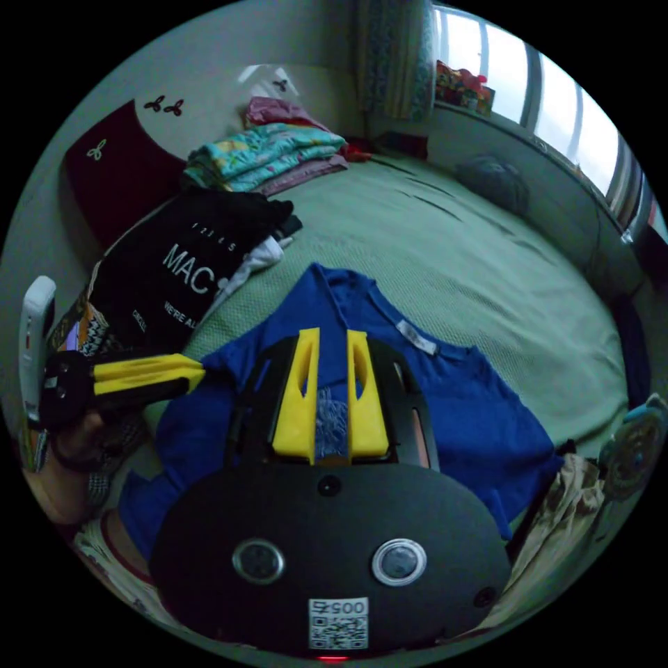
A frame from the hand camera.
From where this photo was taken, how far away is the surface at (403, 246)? About 36.3 cm
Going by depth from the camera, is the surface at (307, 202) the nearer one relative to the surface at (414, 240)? No
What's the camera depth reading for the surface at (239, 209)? About 25.4 cm
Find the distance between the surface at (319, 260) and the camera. About 33.2 cm
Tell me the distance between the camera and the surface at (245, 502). About 3.9 cm
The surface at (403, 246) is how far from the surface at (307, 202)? About 31.3 cm
